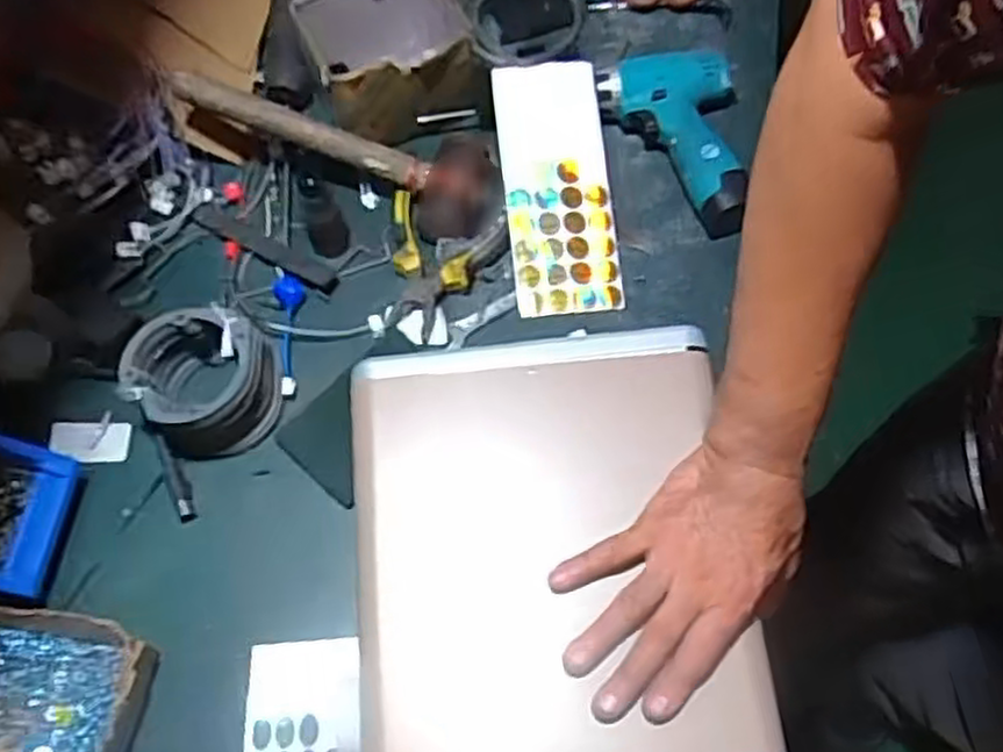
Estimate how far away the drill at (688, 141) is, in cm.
79.8
